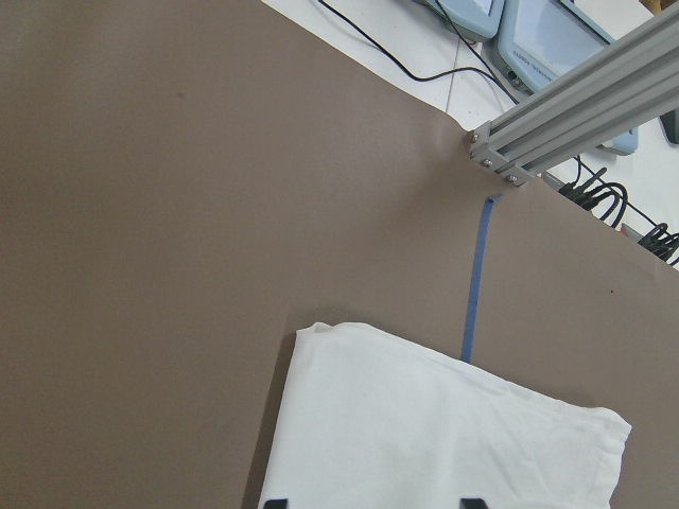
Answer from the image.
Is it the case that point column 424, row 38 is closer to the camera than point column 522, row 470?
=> No.
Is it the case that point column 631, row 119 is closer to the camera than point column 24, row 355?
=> No.
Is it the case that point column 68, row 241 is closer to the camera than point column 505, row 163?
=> Yes.
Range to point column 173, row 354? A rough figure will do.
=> About 11 inches.
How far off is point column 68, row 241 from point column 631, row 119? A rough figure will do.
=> About 16 inches.
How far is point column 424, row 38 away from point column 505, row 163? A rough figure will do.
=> About 11 inches.
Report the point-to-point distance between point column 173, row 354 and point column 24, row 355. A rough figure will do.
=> About 3 inches.
